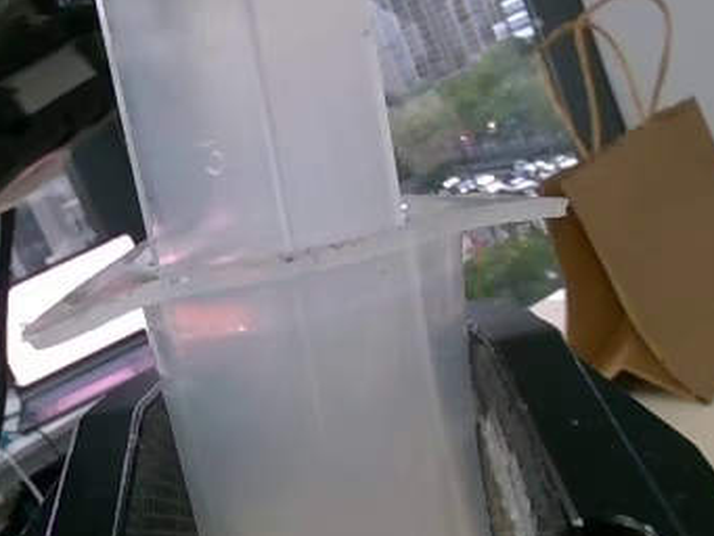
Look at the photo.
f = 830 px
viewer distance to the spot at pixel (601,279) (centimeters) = 53.6
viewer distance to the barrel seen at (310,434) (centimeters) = 7.8
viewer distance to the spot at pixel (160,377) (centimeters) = 8.4
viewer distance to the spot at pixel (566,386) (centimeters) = 7.5
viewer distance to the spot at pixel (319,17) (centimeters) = 7.7
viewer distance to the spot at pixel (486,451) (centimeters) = 8.5
